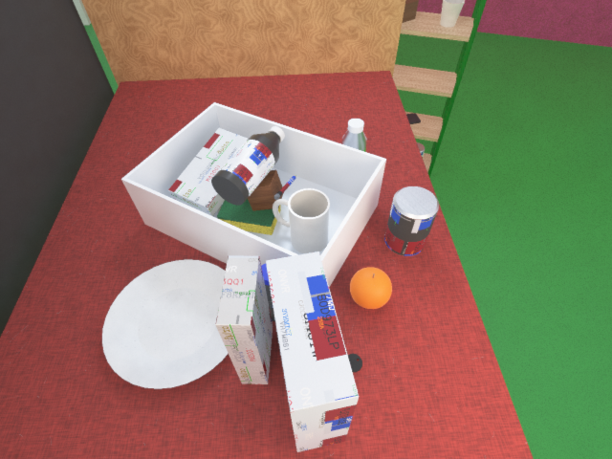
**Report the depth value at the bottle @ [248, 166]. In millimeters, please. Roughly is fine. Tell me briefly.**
It's about 639 mm away.

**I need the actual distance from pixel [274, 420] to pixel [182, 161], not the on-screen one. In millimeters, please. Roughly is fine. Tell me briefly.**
Close to 510 mm.

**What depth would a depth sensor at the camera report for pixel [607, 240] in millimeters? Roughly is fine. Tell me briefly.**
1618 mm from the camera.

